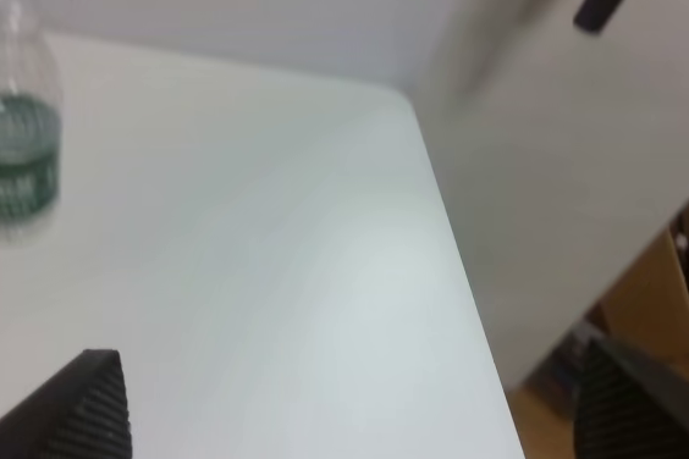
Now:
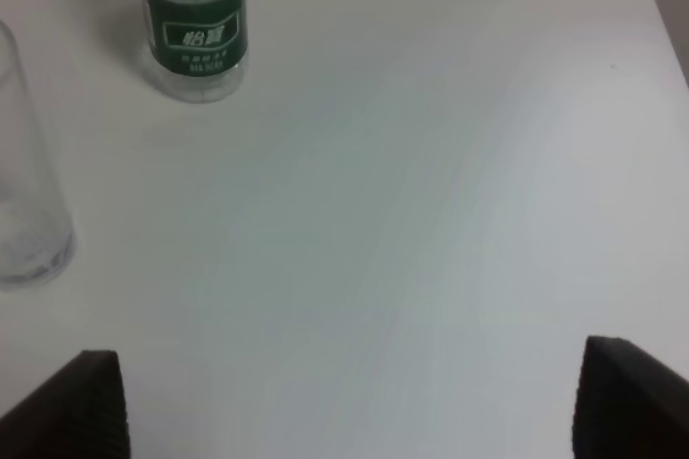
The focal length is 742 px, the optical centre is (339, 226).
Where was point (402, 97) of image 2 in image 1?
[209, 246]
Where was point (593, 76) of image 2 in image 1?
[378, 236]
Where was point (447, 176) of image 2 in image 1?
[245, 323]
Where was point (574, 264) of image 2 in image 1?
[353, 408]
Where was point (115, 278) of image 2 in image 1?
out of view
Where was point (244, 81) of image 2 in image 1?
[54, 224]
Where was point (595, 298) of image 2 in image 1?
[369, 441]
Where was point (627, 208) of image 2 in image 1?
[401, 356]
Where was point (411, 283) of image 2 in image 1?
[203, 429]
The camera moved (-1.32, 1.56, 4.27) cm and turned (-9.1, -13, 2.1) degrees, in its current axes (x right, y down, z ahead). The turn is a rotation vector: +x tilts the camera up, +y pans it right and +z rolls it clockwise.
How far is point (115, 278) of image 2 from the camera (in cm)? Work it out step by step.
Same point in image 1: out of view, so can't triangulate
Depth ≈ 38.7 cm
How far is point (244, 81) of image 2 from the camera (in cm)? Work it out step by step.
Same point in image 1: (54, 224)
Lens distortion: small
Corrected for the turn = (54, 224) rotated by (9.1, 13, -2.1) degrees = (231, 115)
Shift in y = 115 - 81 = 34 px
Pixels from centre = 115 - 226 = -111 px
Depth = (focal length · move down - pixels from centre · move ahead) / shift = (742 · 1.56 - (-111) · 4.27) / 34 = (1157.52 - (-473.97)) / 34 = 1631.49 / 34 = 48.0 cm
